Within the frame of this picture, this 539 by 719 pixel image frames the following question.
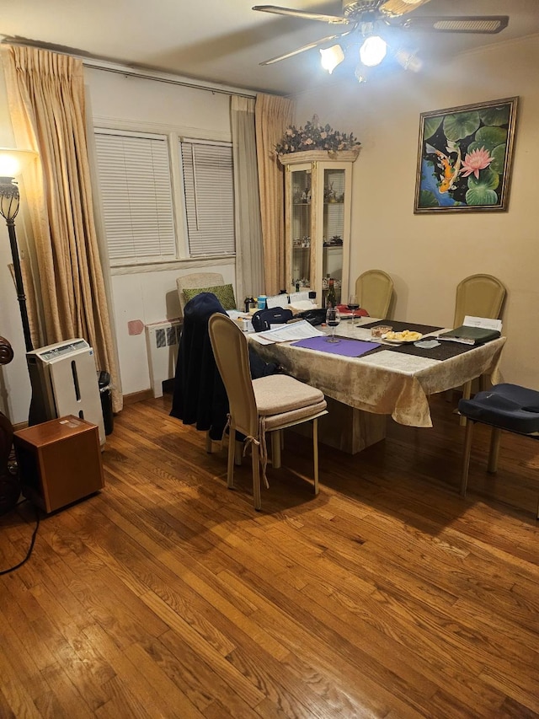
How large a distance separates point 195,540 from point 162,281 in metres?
2.47

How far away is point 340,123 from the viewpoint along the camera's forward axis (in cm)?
433

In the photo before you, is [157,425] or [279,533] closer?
[279,533]

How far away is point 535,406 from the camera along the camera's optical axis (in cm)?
239

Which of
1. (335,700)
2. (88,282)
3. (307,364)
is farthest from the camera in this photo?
(88,282)

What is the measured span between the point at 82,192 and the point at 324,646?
3149 mm

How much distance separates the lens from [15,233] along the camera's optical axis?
121 inches

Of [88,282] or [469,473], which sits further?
[88,282]

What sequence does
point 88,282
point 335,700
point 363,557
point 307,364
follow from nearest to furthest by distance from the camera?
point 335,700
point 363,557
point 307,364
point 88,282

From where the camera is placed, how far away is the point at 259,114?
14.4 feet

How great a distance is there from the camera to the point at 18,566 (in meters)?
2.13

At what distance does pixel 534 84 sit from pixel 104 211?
314cm

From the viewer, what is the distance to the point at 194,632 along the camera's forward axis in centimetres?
176

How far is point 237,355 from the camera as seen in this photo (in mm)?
2283

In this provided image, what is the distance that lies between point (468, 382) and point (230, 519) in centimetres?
161

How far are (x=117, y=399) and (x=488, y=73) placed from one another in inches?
141

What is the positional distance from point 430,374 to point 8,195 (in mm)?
2545

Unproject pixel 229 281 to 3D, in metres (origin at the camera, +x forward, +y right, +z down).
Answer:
(4.64, -0.39, -0.75)

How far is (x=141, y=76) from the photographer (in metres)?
3.69

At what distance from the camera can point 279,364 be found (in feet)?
9.33

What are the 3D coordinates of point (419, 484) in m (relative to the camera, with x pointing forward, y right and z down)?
(2.71, 0.85, 0.70)

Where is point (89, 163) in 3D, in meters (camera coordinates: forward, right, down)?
(3.45, -1.29, -1.41)
